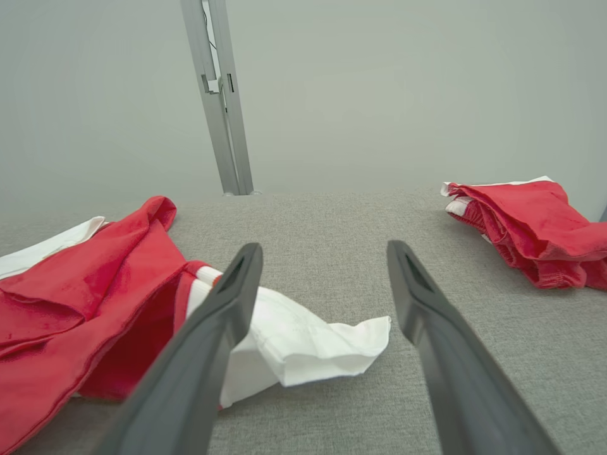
Q1. Is point 525,254 less than 50 centimetres out from the lens? Write 1 for yes and 0 for no.
A1. 1

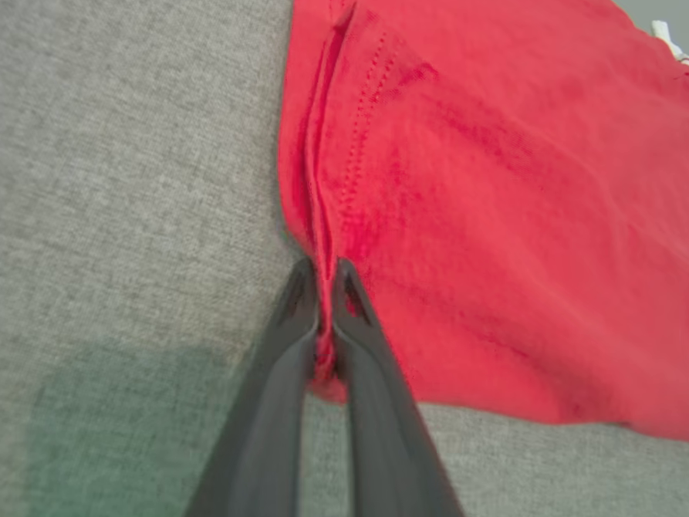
Q2. Is point 671,444 less than 40 centimetres out from the lens? Write 1 for yes and 0 for no.
A2. 1

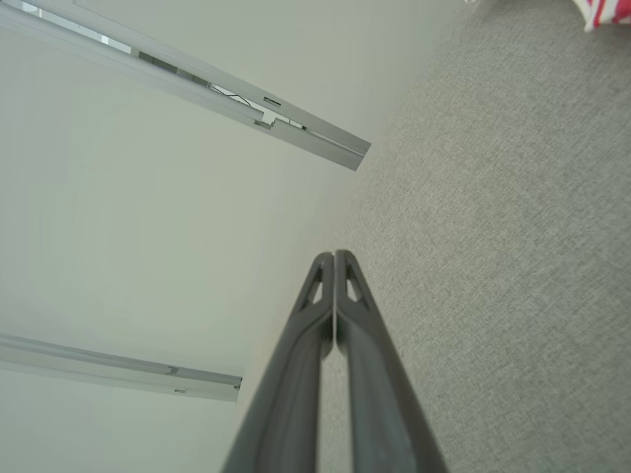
Q3. Is point 428,173 less than 40 centimetres out from the lens? Write 1 for yes and 0 for no.
A3. 1

